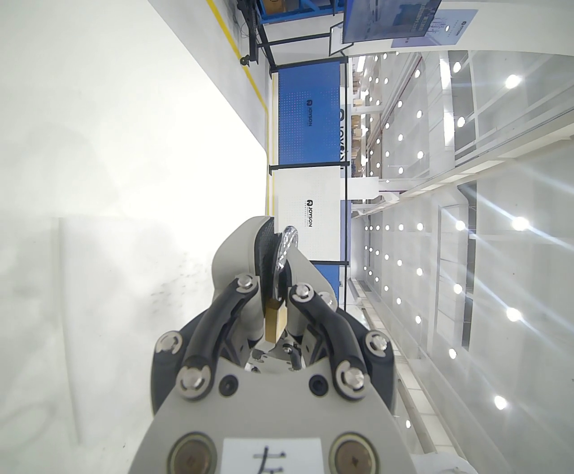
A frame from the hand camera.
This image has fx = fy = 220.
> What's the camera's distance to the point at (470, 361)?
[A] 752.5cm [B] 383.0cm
[B]
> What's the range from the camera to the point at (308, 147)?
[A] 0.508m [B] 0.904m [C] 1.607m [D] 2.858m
[D]
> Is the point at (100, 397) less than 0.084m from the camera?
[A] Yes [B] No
[B]
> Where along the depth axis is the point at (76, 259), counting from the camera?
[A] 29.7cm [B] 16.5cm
[B]
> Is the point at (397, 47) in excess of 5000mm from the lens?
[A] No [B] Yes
[A]
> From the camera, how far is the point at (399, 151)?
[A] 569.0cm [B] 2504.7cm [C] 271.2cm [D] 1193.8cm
[A]
